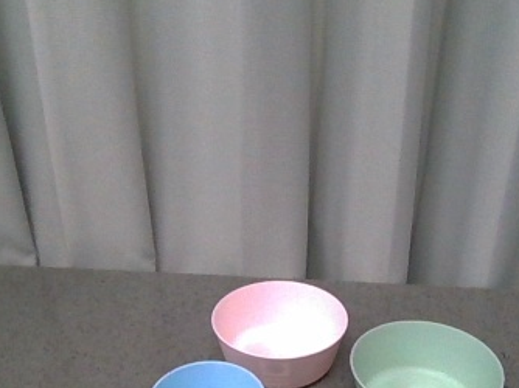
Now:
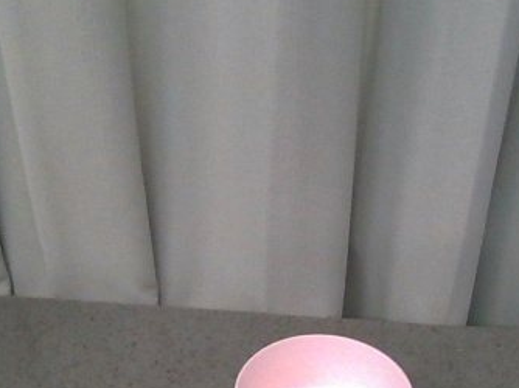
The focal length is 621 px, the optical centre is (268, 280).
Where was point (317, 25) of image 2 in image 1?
[273, 44]
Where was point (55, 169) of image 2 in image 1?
[75, 159]
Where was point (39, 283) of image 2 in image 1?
[60, 255]
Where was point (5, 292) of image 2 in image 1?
[32, 263]
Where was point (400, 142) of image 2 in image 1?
[343, 134]
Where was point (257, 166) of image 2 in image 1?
[231, 154]
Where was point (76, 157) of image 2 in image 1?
[92, 148]
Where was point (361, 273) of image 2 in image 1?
[319, 243]
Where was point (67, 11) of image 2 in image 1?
[86, 37]
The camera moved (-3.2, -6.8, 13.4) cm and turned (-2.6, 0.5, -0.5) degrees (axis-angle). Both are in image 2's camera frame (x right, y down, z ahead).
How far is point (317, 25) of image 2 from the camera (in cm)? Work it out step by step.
Same point in image 1: (273, 44)
Lens distortion: small
With the camera's turn undone = (273, 44) rotated by (2.6, -0.5, 0.5) degrees = (270, 11)
Disparity in x = 270 - 317 = -47 px
Pixels from centre = 270 - 268 = 2 px
Depth = (focal length * move right - pixels from centre * move ahead) / disparity = (621 * (-3.2) - 2 * 13.4) / (-47) = (-1987.2 - 26.8) / (-47) = -2014 / (-47) = 42.9 cm
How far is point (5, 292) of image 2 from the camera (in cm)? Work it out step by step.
Same point in image 1: (32, 263)
Lens distortion: small
With the camera's turn undone = (32, 263) rotated by (2.6, -0.5, 0.5) degrees = (25, 233)
Disparity in y = 233 - 292 = -59 px
Pixels from centre = 233 - 280 = -47 px
Depth = (focal length * move down - pixels from centre * move ahead) / disparity = (621 * (-6.8) - (-47) * 13.4) / (-59) = (-4222.8 - (-629.8)) / (-59) = -3593 / (-59) = 60.9 cm
